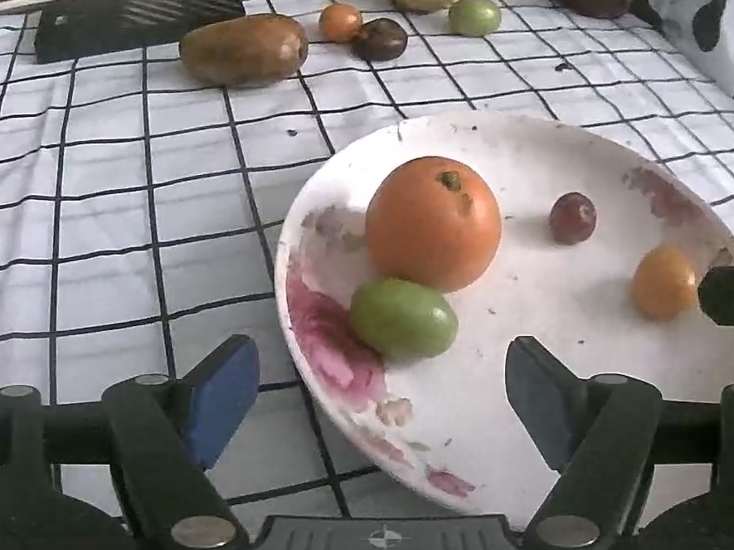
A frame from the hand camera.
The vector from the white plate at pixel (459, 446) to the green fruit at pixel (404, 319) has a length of 4.8 cm.
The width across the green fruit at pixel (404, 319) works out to 3.7 cm.
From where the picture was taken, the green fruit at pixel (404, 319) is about 20.7 cm away.
